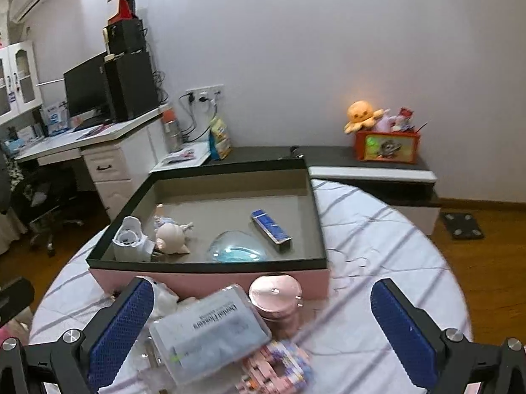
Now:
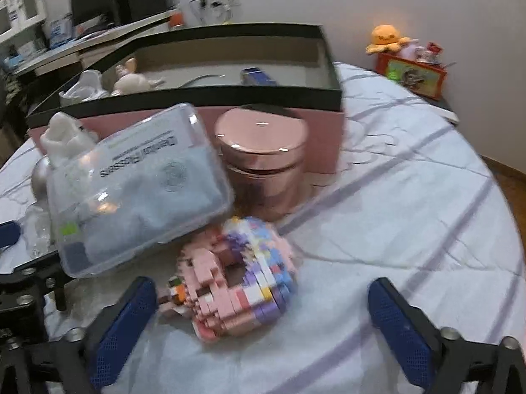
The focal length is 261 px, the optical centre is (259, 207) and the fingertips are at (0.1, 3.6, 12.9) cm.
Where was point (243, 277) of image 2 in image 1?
[284, 371]
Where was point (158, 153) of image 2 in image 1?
[227, 314]
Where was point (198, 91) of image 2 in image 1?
[234, 265]
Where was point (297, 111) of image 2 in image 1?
[297, 273]
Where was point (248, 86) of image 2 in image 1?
[265, 262]
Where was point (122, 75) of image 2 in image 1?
[161, 224]
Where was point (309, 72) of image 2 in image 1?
[300, 200]
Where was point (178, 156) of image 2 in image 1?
[239, 316]
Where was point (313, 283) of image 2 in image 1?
[319, 368]
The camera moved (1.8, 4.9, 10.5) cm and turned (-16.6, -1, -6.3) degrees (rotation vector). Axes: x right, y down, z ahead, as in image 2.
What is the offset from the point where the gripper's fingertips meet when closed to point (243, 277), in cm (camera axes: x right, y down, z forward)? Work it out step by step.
Match in image 1: (284, 371)
Lens distortion: too large to triangulate
Depth ≈ 11.1 cm
Right of the camera = (x − centre x) × depth ÷ focal length = (243 − 259) × 11.1 ÷ 261 = -0.7 cm
Down from the camera = (y − centre y) × depth ÷ focal length = (277 − 207) × 11.1 ÷ 261 = 3.0 cm
From the fingertips = (right, down, depth) − fingertips = (-0.7, 3.0, 11.1) − (0.1, 3.6, 12.9) = (-0.8, -0.6, -1.8) cm
Would closing now pinch that exact spot? maybe
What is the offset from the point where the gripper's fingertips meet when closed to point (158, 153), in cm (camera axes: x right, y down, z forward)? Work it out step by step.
Match in image 1: (227, 314)
Lens distortion: too large to triangulate
Depth ≈ 10.9 cm
Right of the camera ≈ -4.6 cm
Down from the camera ≈ -2.4 cm
From the fingertips = (right, down, depth) − fingertips = (-4.6, -2.4, 10.9) − (0.1, 3.6, 12.9) = (-4.7, -6.0, -2.0) cm
Would closing now pinch that exact spot? no
